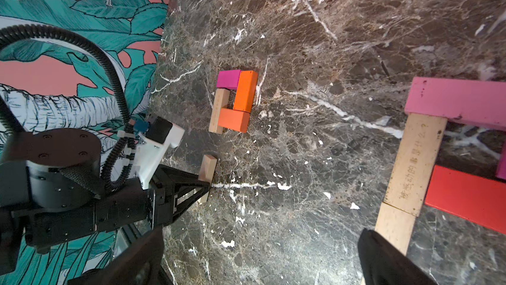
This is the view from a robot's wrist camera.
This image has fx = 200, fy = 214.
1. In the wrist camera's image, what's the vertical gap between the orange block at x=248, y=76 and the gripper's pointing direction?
1.1 cm up
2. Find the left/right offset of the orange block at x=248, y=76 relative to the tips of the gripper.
1.9 cm to the left
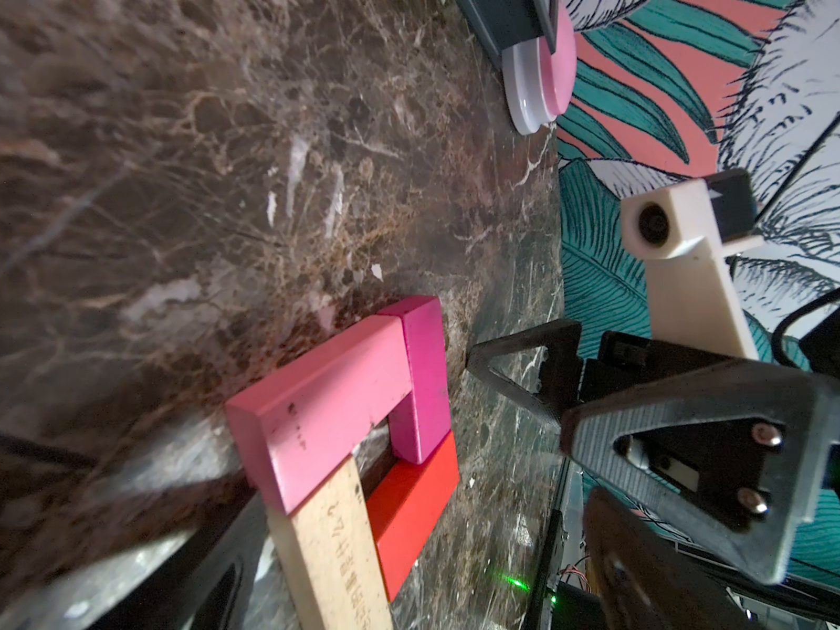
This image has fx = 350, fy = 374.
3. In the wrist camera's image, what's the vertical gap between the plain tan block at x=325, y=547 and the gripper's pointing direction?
1.6 cm down
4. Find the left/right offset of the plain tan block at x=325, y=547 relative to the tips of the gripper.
2.7 cm to the left
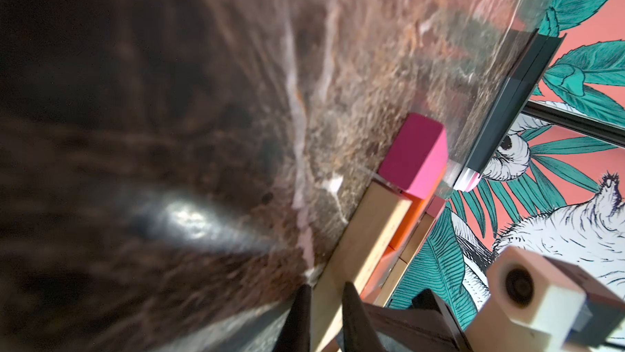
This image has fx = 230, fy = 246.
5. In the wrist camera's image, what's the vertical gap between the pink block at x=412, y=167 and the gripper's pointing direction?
4.6 cm up
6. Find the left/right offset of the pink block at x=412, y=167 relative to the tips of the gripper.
3.4 cm to the right
